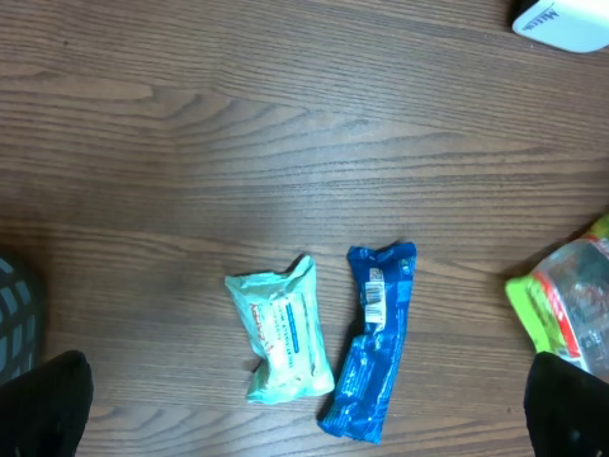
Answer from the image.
the barcode label at x=374, y=286 approach-axis distance ahead of gripper (meters) = 0.227
the snack bag at x=593, y=298 left-right relation to gripper = right
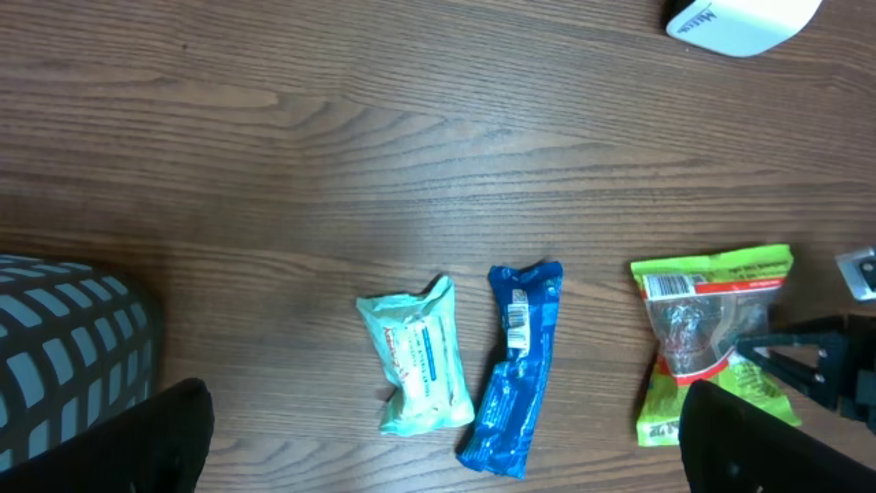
the barcode label at x=667, y=286 approach-axis distance ahead of gripper (meters) = 0.267
the blue packet at x=524, y=288 left-right relation to gripper = right
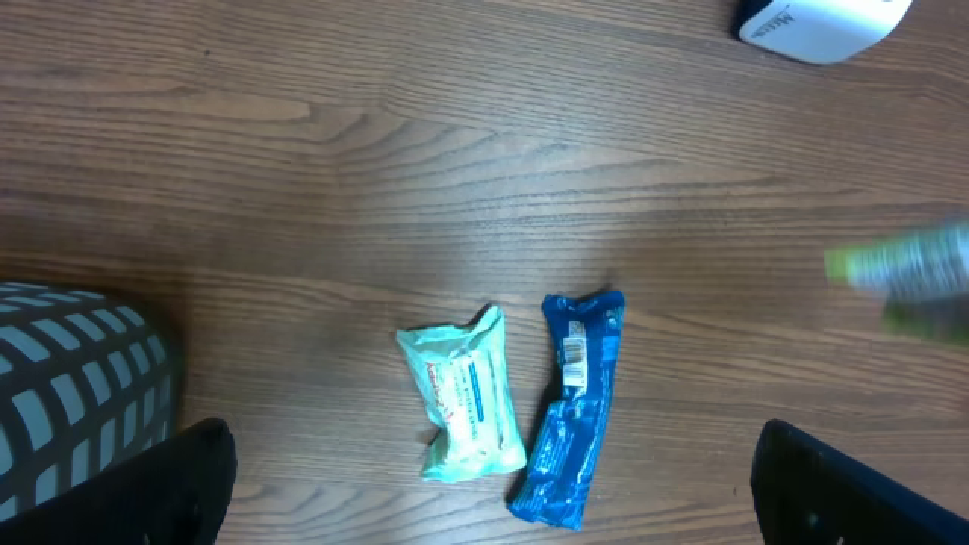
the white barcode scanner approach-axis distance ahead of gripper (meters) = 0.310
the white barcode scanner left-right relation to gripper = right
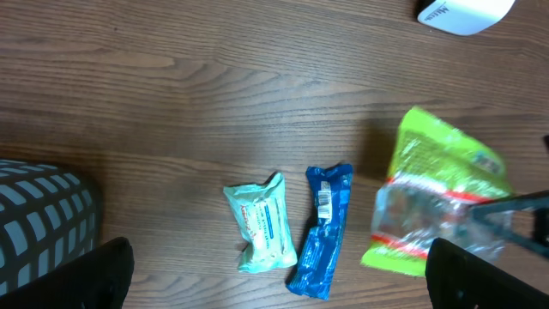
the blue packet at x=328, y=180 approach-axis distance ahead of gripper (meters) = 0.242
the blue packet at x=328, y=180 left-right relation to gripper = right
